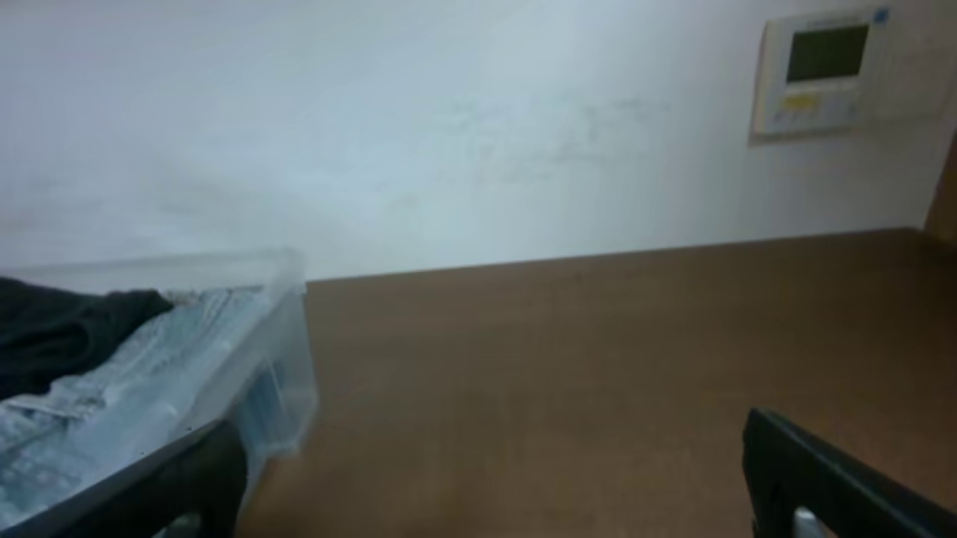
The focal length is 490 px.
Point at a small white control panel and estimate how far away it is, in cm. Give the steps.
Location: (818, 70)
Opposite edges: (760, 70), (879, 70)
Span in the image = 879 - 760 = 119 px
Physical span ≈ 13.5 cm
Depth = focal length × physical span / span in the image = 490 × 13.5 / 119 = 55.6 cm
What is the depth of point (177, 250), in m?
0.644
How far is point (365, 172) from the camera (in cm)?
60.1
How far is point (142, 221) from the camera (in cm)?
62.7
